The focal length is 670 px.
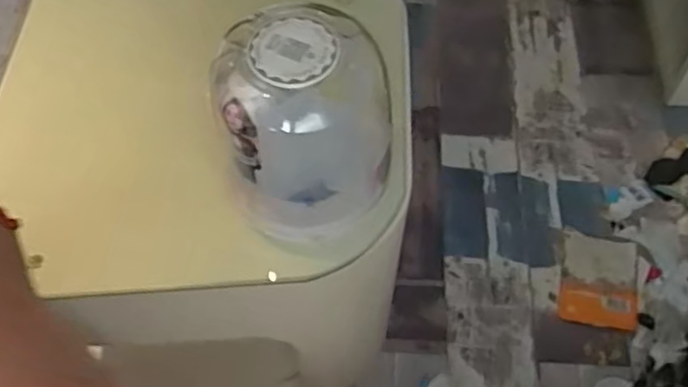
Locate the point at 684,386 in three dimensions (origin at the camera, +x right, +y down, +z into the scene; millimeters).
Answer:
(577, 326, 1136)

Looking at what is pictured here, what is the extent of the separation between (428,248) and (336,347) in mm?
411

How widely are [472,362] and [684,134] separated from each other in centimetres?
64.4

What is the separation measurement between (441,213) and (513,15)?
1.687 feet

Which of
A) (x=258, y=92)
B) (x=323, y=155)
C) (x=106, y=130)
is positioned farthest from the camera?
(x=106, y=130)

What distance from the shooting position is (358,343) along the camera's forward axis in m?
1.021

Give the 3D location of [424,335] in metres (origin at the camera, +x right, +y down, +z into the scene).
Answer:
(0.147, 0.261, 1.236)

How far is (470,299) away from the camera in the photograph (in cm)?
126.7

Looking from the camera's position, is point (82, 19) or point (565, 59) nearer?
point (82, 19)

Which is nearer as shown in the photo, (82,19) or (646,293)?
(82,19)

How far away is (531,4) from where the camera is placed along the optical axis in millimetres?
1540

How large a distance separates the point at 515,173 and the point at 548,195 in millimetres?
80

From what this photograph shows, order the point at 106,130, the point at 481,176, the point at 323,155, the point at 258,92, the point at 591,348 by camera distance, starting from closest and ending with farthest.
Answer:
the point at 258,92 → the point at 323,155 → the point at 106,130 → the point at 591,348 → the point at 481,176

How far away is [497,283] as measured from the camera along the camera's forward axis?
4.189 ft

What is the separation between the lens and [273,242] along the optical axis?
74.5 centimetres

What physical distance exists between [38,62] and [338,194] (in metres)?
0.544

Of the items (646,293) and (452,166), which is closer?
(646,293)

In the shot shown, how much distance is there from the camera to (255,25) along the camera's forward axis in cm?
62.4

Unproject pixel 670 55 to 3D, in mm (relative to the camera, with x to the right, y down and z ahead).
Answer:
(686, -290, 1412)

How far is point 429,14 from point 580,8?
34.8 cm

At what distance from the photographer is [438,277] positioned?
4.260 ft

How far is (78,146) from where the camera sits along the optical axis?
92.5 centimetres

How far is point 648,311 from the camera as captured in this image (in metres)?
1.205
